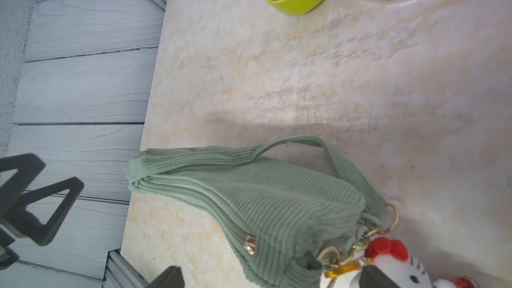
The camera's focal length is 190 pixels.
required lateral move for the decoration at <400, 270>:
right
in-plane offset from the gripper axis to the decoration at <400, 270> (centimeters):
right: 10, down: 5
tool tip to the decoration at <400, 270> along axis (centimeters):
3
